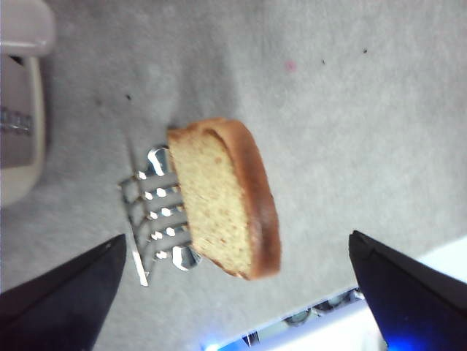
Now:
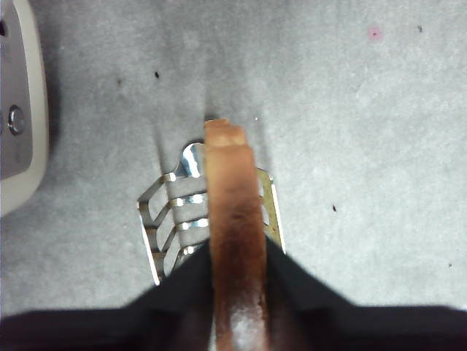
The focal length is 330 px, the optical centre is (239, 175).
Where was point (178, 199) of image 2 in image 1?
[147, 194]
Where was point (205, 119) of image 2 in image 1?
[168, 129]
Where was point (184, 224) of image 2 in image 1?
[153, 214]
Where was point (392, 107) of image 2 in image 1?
[308, 118]
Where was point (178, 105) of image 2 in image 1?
[145, 120]
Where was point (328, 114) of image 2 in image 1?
[261, 125]
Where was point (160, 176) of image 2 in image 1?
[132, 175]
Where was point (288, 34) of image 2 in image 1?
[227, 66]
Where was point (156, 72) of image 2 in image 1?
[128, 95]
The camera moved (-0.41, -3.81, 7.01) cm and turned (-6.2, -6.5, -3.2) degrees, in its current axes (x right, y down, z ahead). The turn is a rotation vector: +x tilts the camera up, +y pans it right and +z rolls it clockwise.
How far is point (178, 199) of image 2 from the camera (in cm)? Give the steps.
Same point in image 1: (147, 194)
Lens distortion: small
Corrected for the turn = (147, 194) rotated by (6.2, 6.5, 3.2) degrees = (186, 154)
Parallax in y = 154 - 199 = -45 px
Pixels from centre = 154 - 175 = -21 px
Depth = (focal length × move down - pixels from centre × move ahead) / parallax = (330 × (-3.81) - (-21) × 7.01) / (-45) = (-1257.3 - (-147.21)) / (-45) = -1110.09 / (-45) = 24.7 cm
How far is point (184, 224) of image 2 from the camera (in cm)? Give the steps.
Same point in image 1: (153, 214)
Lens distortion: small
Corrected for the turn = (153, 214) rotated by (6.2, 6.5, 3.2) degrees = (191, 174)
Parallax in y = 174 - 224 = -50 px
Pixels from centre = 174 - 175 = -1 px
Depth = (focal length × move down - pixels from centre × move ahead) / parallax = (330 × (-3.81) - (-1) × 7.01) / (-50) = (-1257.3 - (-7.01)) / (-50) = -1250.29 / (-50) = 25.0 cm
